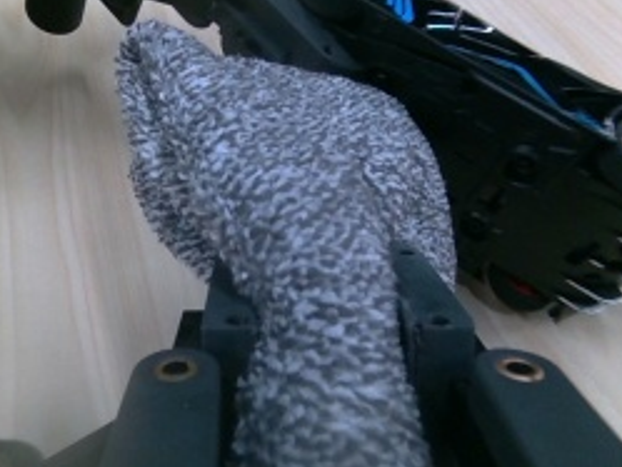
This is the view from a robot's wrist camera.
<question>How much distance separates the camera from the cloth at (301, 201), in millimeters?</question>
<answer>The camera is 89 mm from the cloth at (301, 201).</answer>
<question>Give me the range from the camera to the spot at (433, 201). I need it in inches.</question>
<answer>The depth is 4.7 in.</answer>
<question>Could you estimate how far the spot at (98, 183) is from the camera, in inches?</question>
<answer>Looks like 8.3 in.</answer>
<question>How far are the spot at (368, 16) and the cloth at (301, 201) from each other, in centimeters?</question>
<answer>Best guess: 7.5 cm.</answer>
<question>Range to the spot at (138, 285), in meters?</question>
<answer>Approximately 0.183 m.</answer>
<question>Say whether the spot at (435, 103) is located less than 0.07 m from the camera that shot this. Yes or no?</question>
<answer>no</answer>
